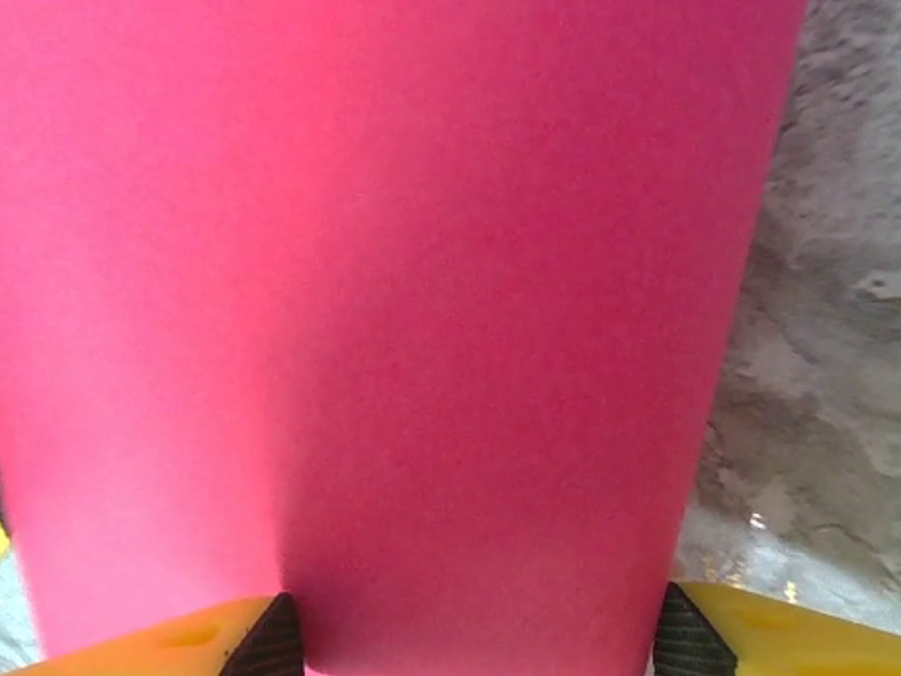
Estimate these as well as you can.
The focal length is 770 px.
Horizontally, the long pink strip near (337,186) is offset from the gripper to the left.
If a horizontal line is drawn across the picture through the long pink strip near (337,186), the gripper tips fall below it.
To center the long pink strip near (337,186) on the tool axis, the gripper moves 1cm left and 5cm up.
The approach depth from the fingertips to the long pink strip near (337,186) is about 1cm.
